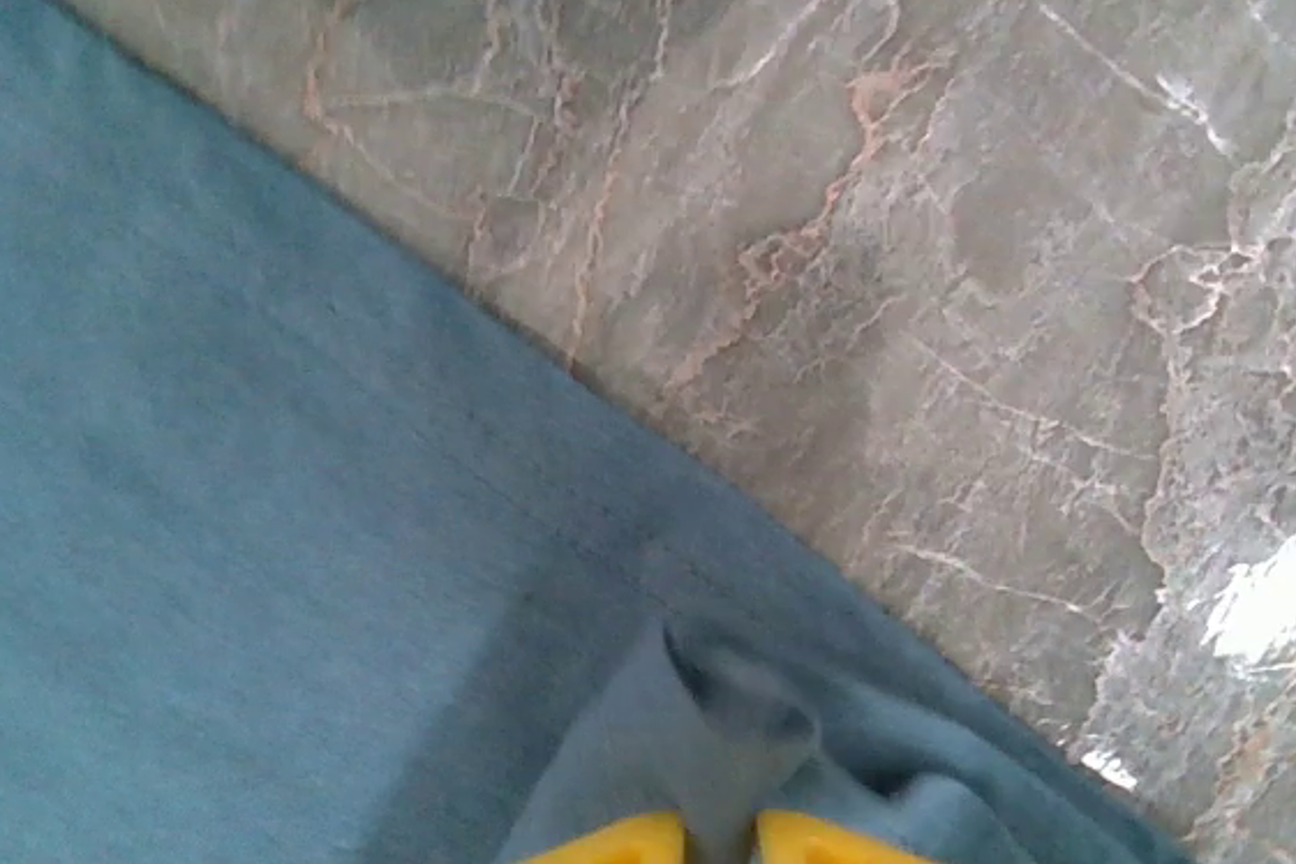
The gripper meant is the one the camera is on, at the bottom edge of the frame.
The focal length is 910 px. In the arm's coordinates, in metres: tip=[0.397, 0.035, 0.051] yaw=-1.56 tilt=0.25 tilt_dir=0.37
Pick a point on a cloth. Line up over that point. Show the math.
Cloth: at (347, 601)
Where the gripper would land: (727, 854)
Error right in the picture ≈ -0.057 m
Error up in the picture ≈ 0.016 m
Picture right, in the arm's axes = (cos(yaw), sin(yaw)) = (cos(-1.56), sin(-1.56)) = (0.011, -1.000)
Picture up, in the arm's axes = (-sin(yaw), cos(yaw)) = (1.000, 0.011)
Move = error right × picture right + error up × picture up = -0.057 × (0.011, -1.000) + 0.016 × (1.000, 0.011) = (0.015, 0.057) m
Target = tip + move = (0.397, 0.035) + (0.015, 0.057) = (0.412, 0.092) m
Length of the move = √(0.015² + 0.057²) = 0.059 m
Lined up before moving (within 0.02 m)? 0.059 ≥ 0.02, so no
